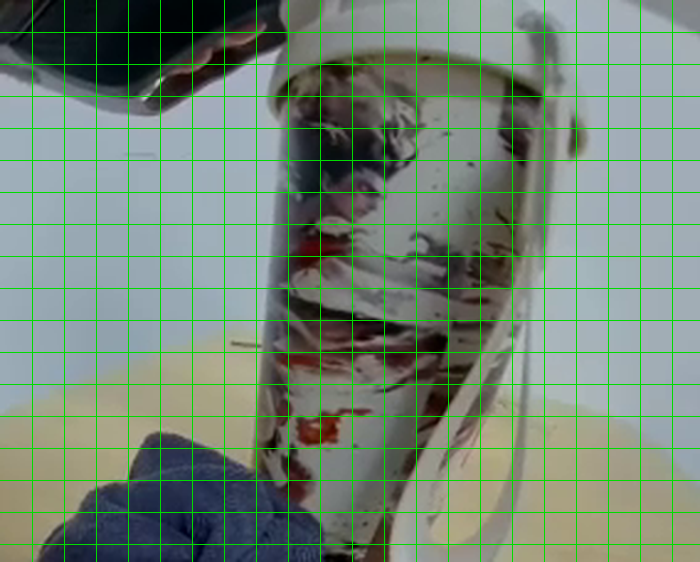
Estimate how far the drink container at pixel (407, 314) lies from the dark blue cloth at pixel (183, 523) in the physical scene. 3.2 in
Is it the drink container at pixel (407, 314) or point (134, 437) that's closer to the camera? the drink container at pixel (407, 314)
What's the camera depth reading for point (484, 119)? 3.1 in
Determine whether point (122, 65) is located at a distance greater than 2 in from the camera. yes
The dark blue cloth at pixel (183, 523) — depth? 3.1 in
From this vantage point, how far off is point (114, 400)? 9.1 in
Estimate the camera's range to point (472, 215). 3.2 in
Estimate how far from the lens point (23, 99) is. 24.8 in
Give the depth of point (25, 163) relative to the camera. 24.9 in
